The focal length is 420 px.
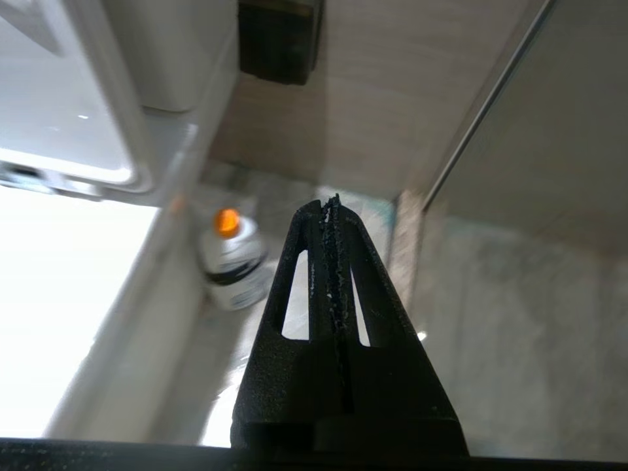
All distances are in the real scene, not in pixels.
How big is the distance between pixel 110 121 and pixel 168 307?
1.166 ft

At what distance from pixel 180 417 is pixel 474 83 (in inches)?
25.18

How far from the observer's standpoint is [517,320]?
741 mm

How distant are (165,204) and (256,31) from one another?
0.922 ft

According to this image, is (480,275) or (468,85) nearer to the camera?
(468,85)

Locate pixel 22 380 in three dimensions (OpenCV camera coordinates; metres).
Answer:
(-0.204, 0.102, 0.276)

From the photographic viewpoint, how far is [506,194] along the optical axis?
2.373 feet

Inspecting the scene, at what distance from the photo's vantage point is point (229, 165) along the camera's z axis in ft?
2.80

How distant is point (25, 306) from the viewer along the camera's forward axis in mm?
298

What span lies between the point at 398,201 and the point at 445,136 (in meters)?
0.19

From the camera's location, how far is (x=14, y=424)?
26.5 centimetres

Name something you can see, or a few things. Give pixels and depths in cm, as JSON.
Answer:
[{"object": "orange cap", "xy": [227, 224], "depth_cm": 50.2}]

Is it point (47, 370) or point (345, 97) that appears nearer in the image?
point (47, 370)

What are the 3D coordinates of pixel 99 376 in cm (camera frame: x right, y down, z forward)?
(-17.0, 11.2, 31.8)

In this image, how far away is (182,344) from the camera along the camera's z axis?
68.4 cm

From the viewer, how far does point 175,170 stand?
0.35 m

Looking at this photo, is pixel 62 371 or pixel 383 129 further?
pixel 383 129

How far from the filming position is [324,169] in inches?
31.37
